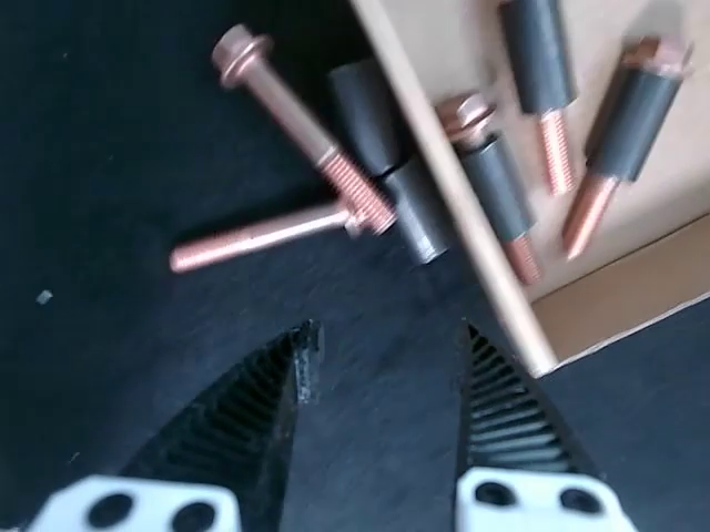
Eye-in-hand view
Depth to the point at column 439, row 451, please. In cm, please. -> 24.0 cm
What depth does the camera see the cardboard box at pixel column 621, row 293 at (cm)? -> 19.5 cm
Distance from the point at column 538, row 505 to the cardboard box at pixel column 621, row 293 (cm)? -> 14.6 cm
